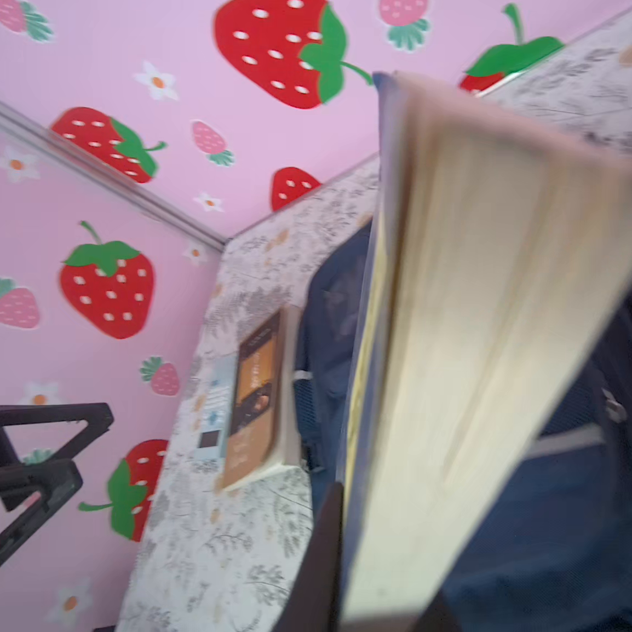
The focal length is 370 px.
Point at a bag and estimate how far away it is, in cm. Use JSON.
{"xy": [594, 548], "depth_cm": 19.6}
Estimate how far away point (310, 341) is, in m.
0.470
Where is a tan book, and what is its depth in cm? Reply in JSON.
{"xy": [262, 452], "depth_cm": 44.1}
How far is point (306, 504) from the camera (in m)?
0.433
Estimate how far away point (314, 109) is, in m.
0.599
